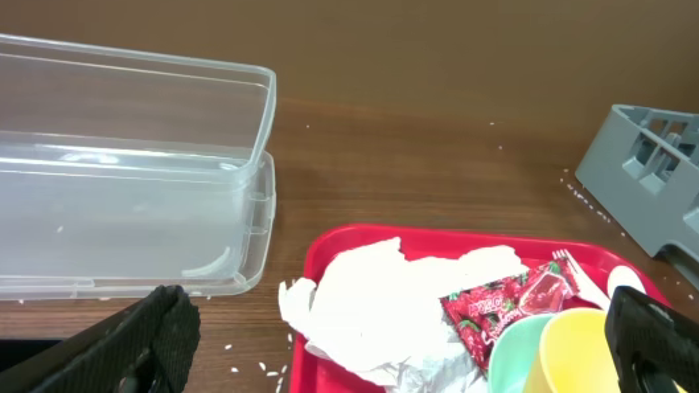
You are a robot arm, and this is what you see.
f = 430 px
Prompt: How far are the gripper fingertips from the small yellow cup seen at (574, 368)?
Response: Something like 6.2in.

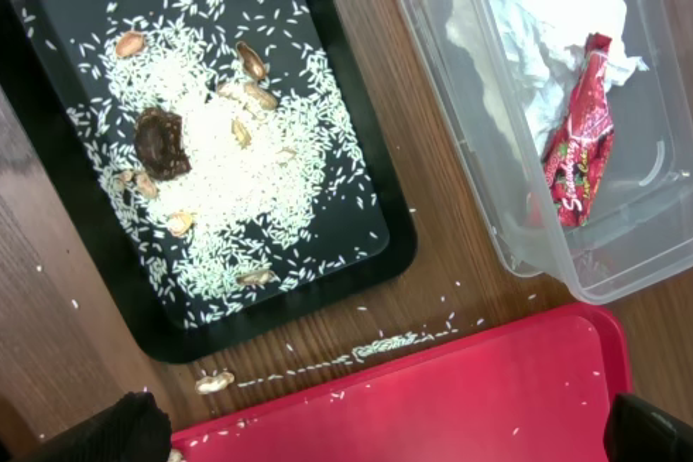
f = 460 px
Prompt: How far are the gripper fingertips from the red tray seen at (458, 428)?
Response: Something like 12.1in.

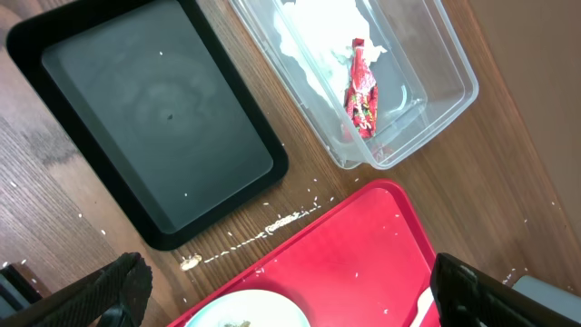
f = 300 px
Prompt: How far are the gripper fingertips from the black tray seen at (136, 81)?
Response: Something like 13.3in.

